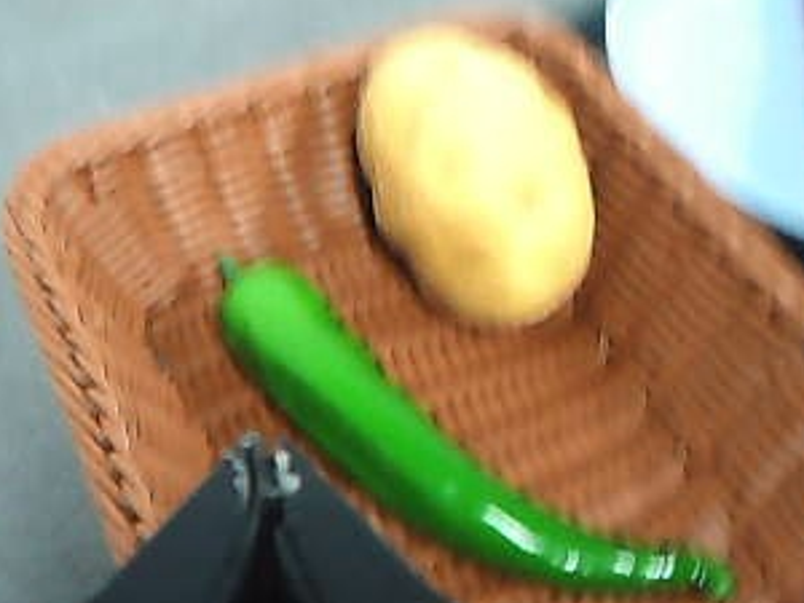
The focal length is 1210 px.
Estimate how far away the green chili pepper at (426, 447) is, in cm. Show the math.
Physical size ≈ 13.9 cm
Edge pixels: (221, 307), (635, 590)
Size in pixels = √((635 − 221)² + (590 − 307)²) = 501 px
Distance = focal length × physical size ÷ size in pixels = 1210 × 13.9 ÷ 501 = 33.6 cm
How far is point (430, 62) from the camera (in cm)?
37.0
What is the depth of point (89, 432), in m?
0.313
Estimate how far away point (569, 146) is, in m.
0.366
